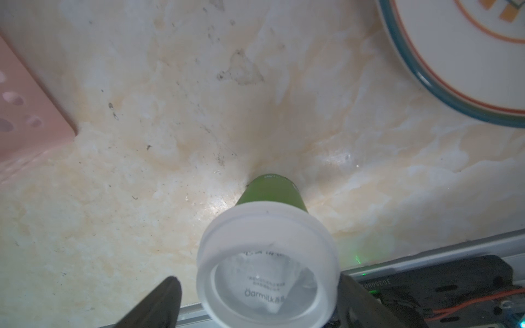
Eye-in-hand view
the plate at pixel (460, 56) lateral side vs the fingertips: right
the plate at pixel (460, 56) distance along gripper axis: 0.046m
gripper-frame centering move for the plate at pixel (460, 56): right: 0.101m, up: 0.096m
